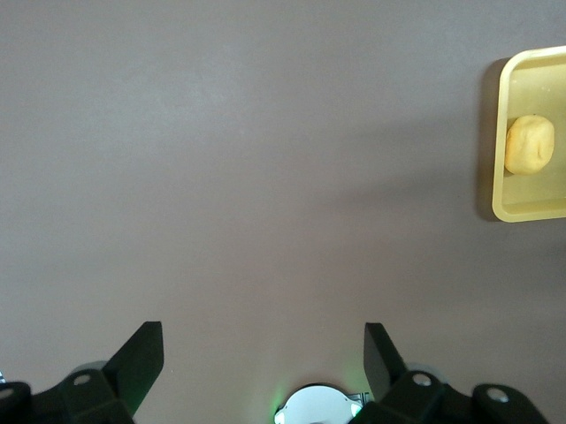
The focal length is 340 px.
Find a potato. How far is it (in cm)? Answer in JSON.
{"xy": [529, 146], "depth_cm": 51.5}
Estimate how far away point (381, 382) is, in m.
0.124
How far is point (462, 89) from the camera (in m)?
0.531
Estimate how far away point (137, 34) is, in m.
0.526
